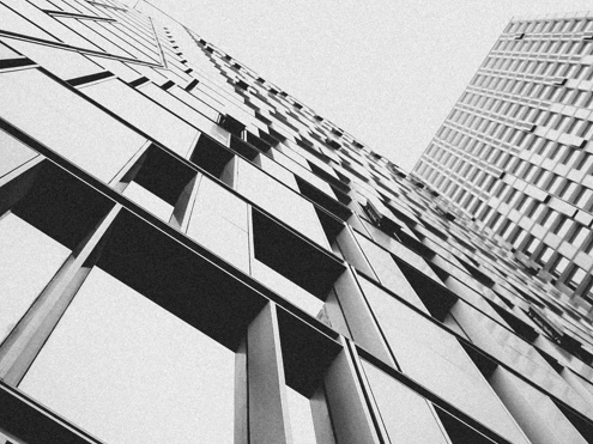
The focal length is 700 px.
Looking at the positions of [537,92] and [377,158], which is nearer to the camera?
[377,158]

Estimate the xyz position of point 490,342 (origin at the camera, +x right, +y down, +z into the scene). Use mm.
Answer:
(3634, 2255, 12619)

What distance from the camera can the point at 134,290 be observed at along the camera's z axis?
605cm

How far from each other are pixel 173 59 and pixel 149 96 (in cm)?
1029

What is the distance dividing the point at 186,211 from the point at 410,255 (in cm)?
833

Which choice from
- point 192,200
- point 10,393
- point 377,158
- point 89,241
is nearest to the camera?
point 10,393

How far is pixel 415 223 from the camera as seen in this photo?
2252 centimetres

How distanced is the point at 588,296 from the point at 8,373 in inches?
1679

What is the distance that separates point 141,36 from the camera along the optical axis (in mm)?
24522

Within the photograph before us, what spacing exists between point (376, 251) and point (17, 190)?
797cm

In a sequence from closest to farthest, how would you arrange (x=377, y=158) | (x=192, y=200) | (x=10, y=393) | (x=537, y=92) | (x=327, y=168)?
(x=10, y=393), (x=192, y=200), (x=327, y=168), (x=377, y=158), (x=537, y=92)

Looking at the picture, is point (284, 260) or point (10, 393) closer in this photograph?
point (10, 393)

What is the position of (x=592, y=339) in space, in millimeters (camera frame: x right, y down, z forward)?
(13021, 5222, 29020)

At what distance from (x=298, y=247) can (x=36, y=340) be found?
5.14 meters

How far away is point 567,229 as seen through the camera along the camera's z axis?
4709 centimetres

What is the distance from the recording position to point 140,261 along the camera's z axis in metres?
6.19

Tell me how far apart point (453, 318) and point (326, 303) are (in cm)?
484

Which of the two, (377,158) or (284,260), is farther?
(377,158)

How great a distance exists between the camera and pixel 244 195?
10.2 m

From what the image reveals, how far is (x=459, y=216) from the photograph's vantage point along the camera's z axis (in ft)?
185

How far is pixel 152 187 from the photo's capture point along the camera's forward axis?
880 cm

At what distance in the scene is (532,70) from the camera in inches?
2639

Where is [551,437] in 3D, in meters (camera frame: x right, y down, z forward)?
(3.41, 2.88, 8.95)
